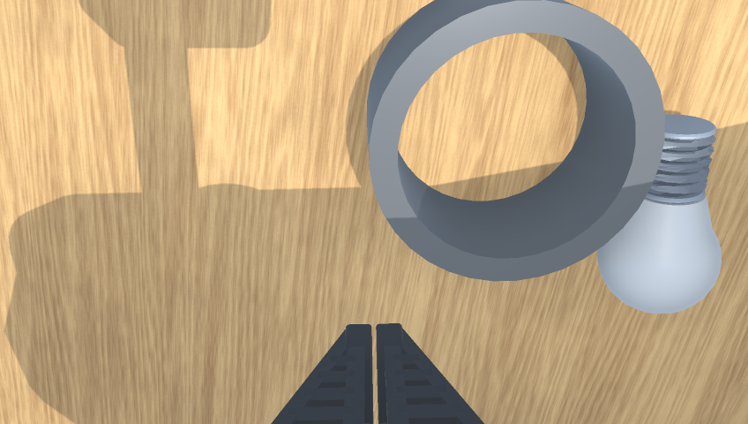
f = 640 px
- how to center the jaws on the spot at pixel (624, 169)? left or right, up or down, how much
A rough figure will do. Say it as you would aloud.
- three inches to the right, zero inches up
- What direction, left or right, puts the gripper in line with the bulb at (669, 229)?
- right
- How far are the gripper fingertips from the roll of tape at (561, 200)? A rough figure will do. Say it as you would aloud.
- five inches
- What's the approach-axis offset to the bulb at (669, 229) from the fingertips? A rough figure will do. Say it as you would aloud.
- four inches
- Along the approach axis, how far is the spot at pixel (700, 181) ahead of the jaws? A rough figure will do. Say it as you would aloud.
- four inches
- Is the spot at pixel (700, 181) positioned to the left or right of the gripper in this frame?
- right
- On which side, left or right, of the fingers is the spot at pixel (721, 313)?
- right
